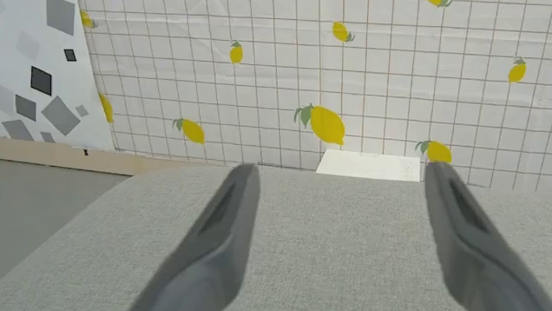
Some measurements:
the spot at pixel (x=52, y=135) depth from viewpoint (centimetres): 125.1
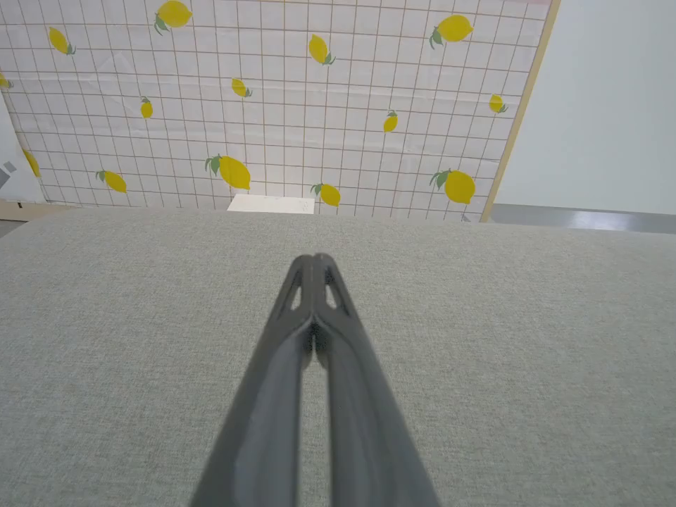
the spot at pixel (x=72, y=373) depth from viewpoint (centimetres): 20.7
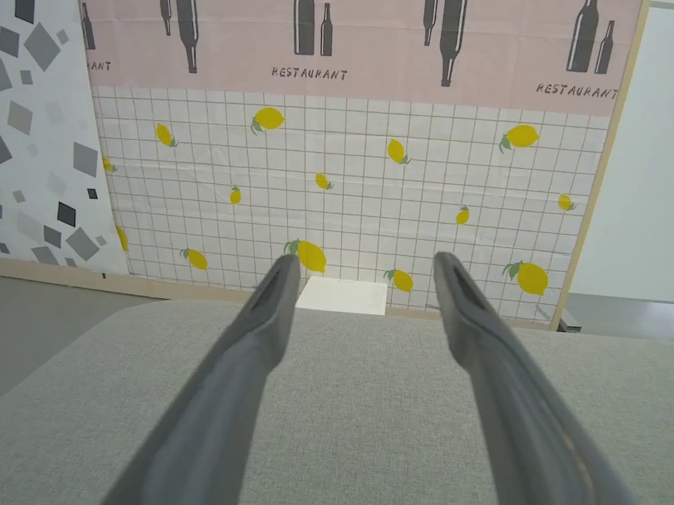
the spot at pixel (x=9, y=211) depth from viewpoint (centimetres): 109.1
